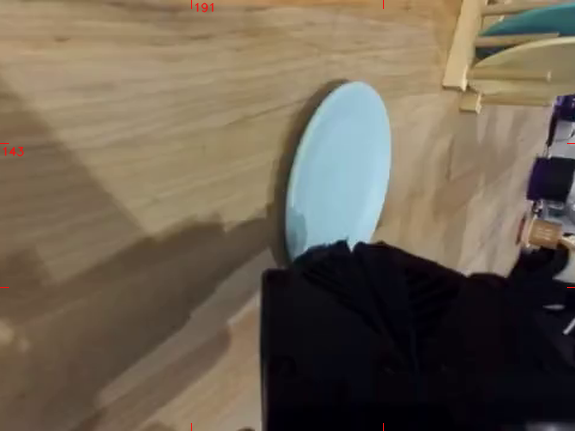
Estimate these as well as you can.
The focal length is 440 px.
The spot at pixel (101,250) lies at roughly 135 mm from the camera.
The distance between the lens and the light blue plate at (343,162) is 249 mm.
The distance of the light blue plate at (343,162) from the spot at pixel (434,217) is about 226 mm.
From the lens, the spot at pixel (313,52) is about 209 mm away.
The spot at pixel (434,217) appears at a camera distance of 443 mm.
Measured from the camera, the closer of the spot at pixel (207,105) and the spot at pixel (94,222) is the spot at pixel (94,222).
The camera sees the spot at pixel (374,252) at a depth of 183 mm.
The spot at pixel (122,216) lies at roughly 139 mm from the camera.
